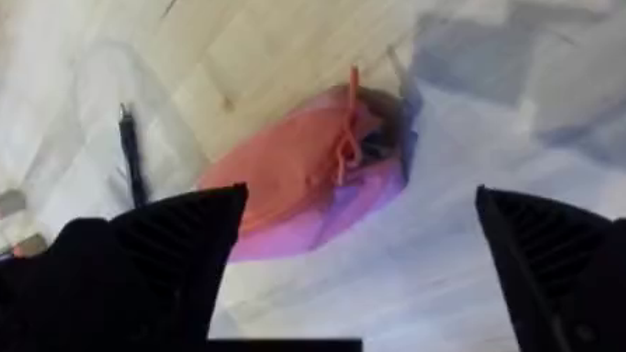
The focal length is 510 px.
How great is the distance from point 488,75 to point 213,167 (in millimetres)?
204

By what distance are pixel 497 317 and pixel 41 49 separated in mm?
500

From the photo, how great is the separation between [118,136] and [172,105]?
107 millimetres

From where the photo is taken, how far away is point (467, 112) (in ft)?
0.923

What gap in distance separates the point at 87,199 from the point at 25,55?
0.562 ft

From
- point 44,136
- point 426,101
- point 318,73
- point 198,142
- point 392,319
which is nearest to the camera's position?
point 426,101

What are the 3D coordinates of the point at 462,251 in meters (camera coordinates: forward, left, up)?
(0.325, -0.096, -0.049)

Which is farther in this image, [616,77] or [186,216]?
[616,77]

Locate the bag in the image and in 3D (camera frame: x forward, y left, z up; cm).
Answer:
(279, 187), at (29.7, 1.9, -0.6)

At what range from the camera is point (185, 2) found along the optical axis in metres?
0.382

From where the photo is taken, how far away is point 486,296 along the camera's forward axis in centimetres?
32.9

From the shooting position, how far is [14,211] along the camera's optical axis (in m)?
0.746

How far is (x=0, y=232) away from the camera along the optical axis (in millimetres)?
855

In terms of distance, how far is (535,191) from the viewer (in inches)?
10.88

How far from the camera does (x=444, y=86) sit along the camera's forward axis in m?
0.283

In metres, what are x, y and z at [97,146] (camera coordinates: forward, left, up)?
(0.554, 0.224, 0.031)

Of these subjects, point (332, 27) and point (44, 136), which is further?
point (44, 136)

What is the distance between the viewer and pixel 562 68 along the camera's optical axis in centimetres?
24.0
